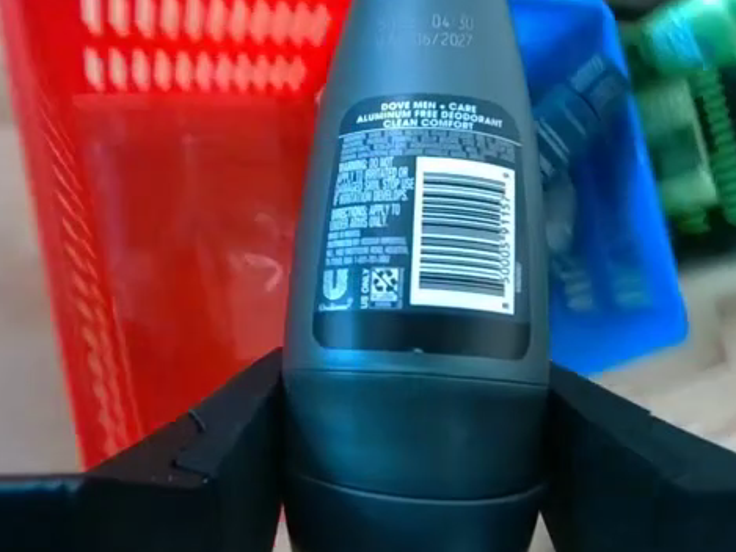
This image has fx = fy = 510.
**Question:** Can you tell me which is farther away, pixel 206,275 or the dark grey oblong tube at 422,231?
**Answer:** pixel 206,275

**Question:** Measure the straight-line distance from pixel 206,275 to the dark grey oblong tube at 422,231. A rough figure will do.
**Answer:** ~13 cm

**Question:** Depth to pixel 448,286, please. A rough figure will do.
**Answer:** ~7 cm

**Question:** Pixel 669,214 and pixel 91,30: which of them is farther from the lens?
**Answer:** pixel 669,214

